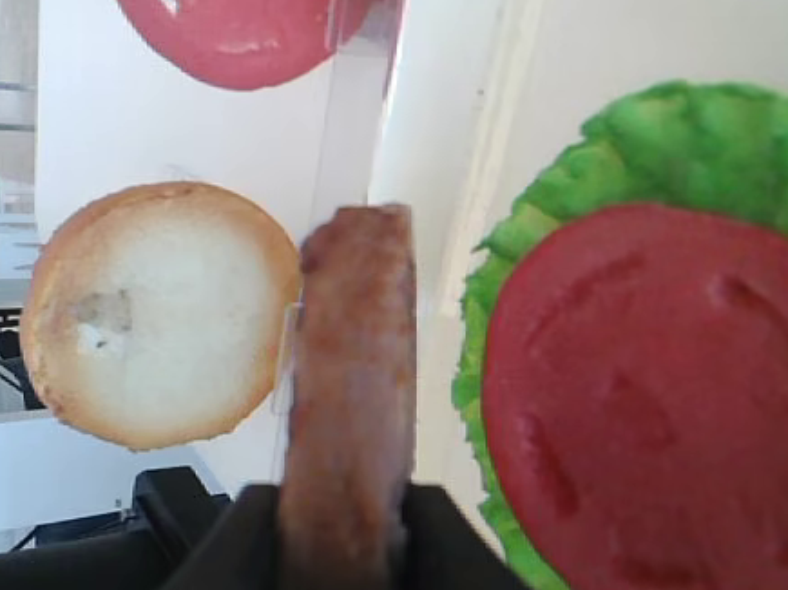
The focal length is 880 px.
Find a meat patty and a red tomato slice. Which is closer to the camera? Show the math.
Meat patty: at (352, 415), depth ≈ 9.9 cm
Red tomato slice: at (694, 426), depth ≈ 15.5 cm
Compare the depths: 9.9 < 15.5
Answer: meat patty
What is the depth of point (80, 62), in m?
0.548
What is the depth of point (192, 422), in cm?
31.2
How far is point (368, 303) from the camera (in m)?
0.104
